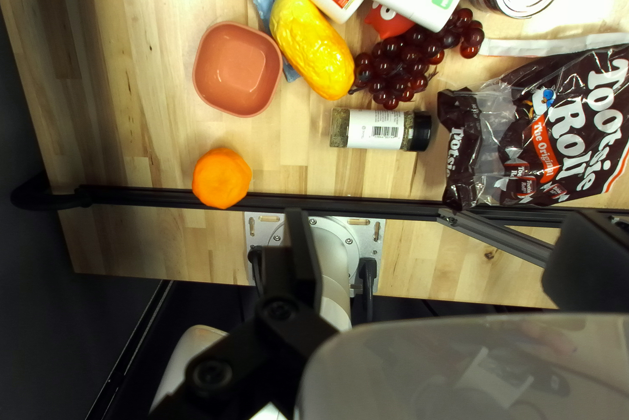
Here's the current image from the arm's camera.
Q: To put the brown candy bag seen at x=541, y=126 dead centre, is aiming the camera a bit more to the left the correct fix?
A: No.
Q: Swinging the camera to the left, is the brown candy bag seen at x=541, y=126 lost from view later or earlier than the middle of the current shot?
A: Earlier.
